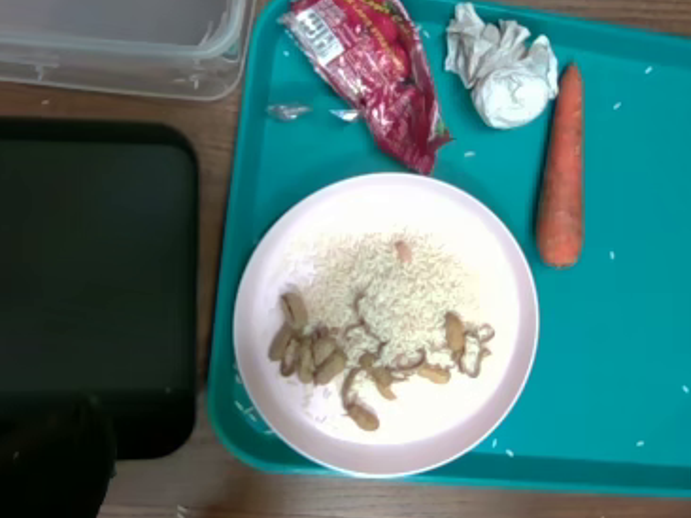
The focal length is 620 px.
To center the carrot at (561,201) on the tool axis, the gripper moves 9.7cm to the right and 9.0cm down.
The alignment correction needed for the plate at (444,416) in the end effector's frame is 2.5cm to the right and 21.7cm down.
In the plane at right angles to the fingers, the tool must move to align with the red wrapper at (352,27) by 3.2cm to the left and 0.9cm up.
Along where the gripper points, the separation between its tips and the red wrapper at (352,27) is 30.8cm.
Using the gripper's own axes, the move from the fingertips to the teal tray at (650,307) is 16.7cm to the right, 17.0cm down and 27.6cm forward.
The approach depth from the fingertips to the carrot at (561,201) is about 27.6cm.
